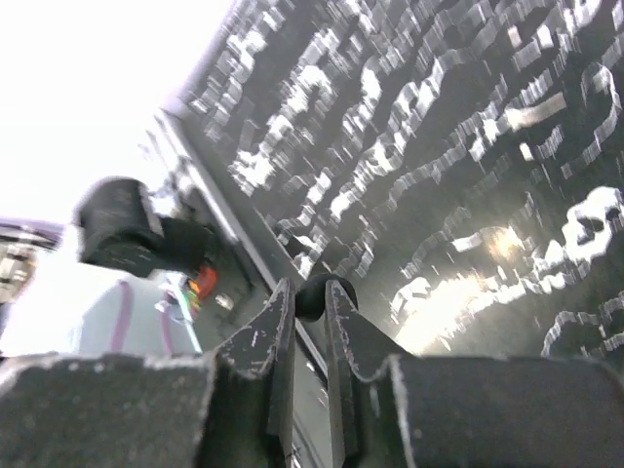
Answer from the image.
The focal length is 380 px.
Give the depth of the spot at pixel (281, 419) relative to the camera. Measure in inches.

4 inches

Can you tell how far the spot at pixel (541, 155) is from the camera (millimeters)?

247 millimeters

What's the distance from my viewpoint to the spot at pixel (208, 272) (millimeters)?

446 millimeters

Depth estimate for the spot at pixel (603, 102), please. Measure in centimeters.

23 centimeters

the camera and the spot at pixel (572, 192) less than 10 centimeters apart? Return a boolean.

false

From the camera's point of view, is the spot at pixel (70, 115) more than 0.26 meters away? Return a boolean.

true

